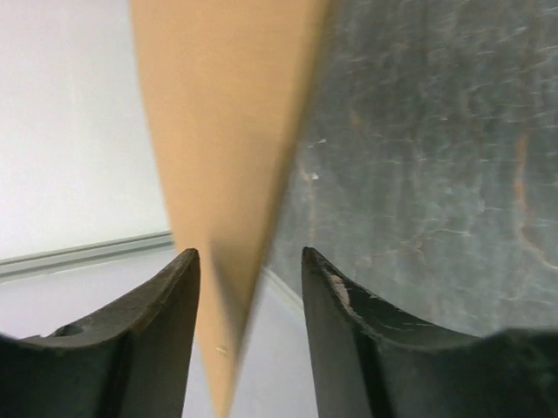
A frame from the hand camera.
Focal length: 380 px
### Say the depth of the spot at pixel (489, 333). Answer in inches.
Approximately 12.9 in

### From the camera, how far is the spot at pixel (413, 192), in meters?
Approximately 0.367 m

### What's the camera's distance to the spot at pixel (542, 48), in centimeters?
Approximately 26.8 cm

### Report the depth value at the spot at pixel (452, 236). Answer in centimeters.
Approximately 34.3 cm

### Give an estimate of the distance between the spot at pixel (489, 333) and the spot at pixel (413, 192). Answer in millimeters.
Approximately 137 mm

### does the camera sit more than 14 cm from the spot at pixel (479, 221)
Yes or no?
Yes

